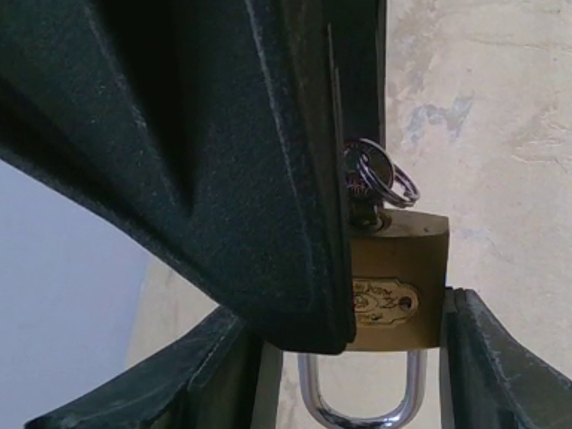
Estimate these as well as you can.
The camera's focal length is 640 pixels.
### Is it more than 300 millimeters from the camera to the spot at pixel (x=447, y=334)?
no

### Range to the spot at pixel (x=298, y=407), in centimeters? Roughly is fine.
44 centimeters

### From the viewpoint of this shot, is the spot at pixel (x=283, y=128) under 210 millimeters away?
yes

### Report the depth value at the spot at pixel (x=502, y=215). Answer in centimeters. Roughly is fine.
34 centimeters

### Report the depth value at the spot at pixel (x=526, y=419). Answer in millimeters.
72 millimeters

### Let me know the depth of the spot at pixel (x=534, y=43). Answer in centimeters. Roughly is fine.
36 centimeters

